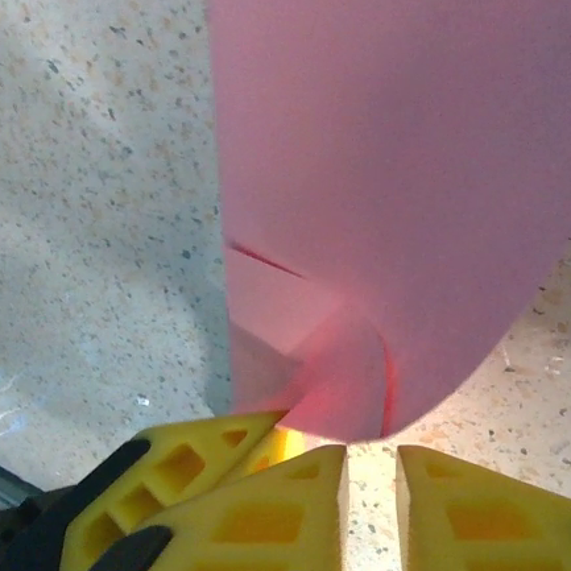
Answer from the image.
- How distant is the curled paper near (442, 157) from the gripper fingertips?
(A) 0.06 metres
(B) 0.04 metres
- A
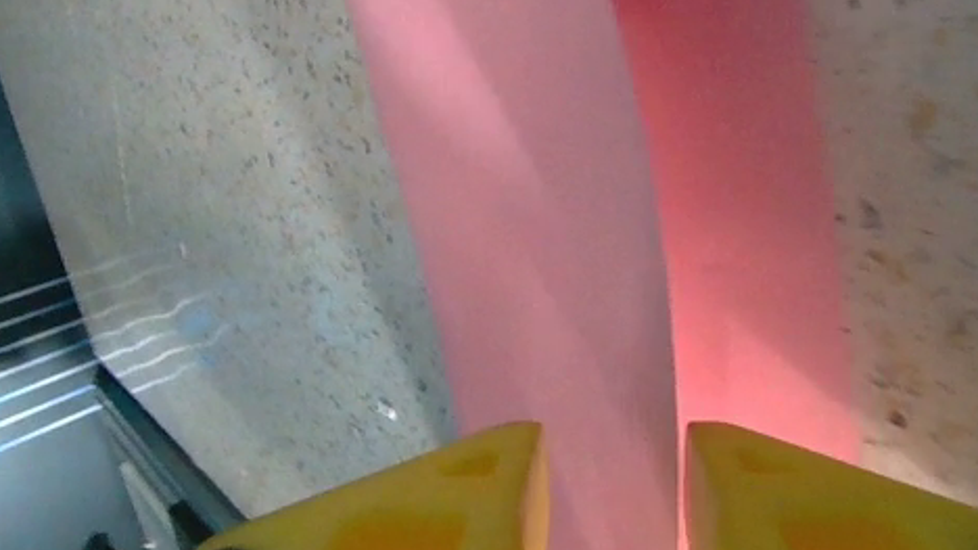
- How distant is the paper near (475, 67) from the gripper fingertips?
(A) 0.07 metres
(B) 0.14 metres
- A
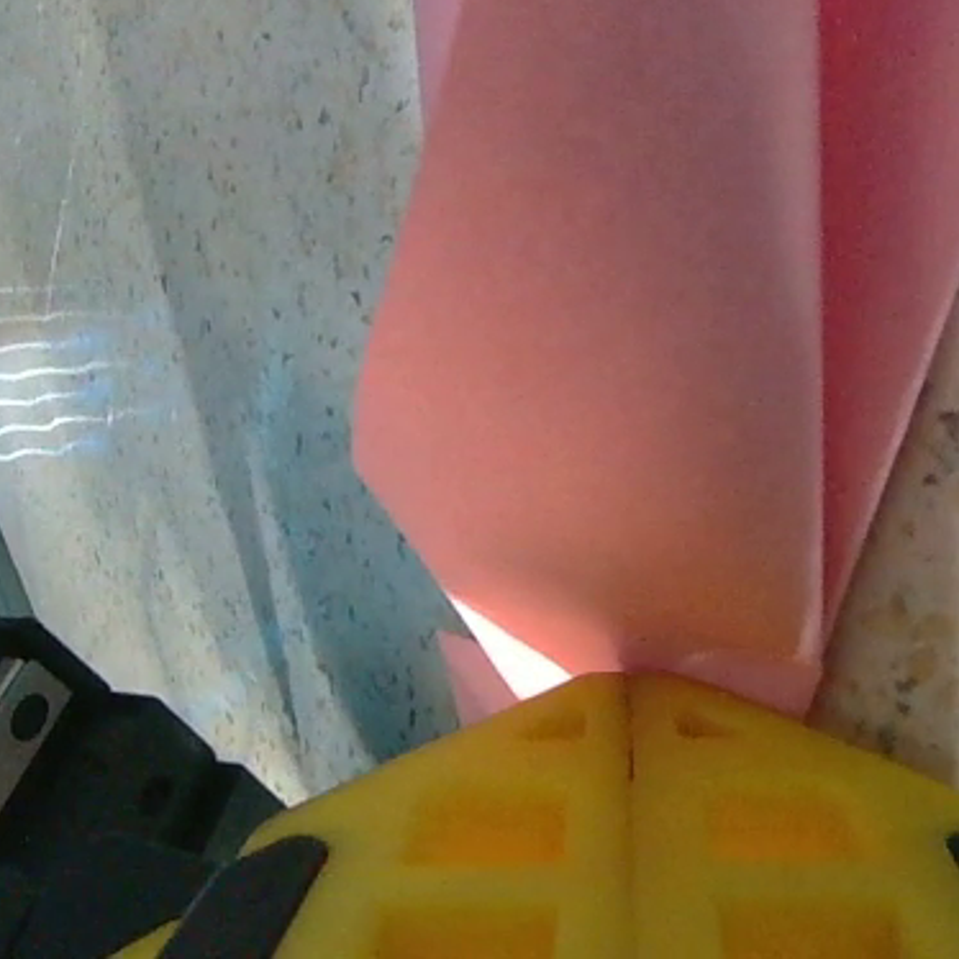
- How distant is the pink paper near (667, 242) from the gripper fingertips?
(A) 0.11 metres
(B) 0.07 metres
(C) 0.04 metres
- C
